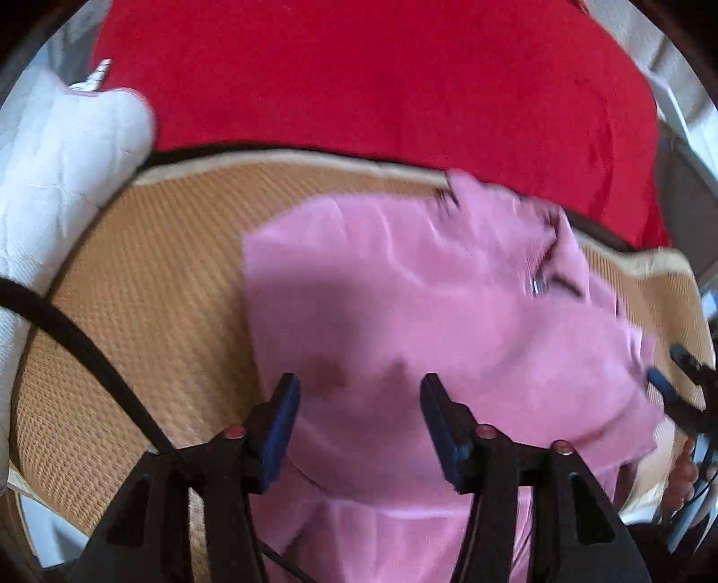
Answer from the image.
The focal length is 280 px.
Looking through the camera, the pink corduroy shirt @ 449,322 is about 0.20 m away.
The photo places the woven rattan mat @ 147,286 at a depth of 0.18 m.
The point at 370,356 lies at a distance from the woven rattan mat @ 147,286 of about 0.20 m.
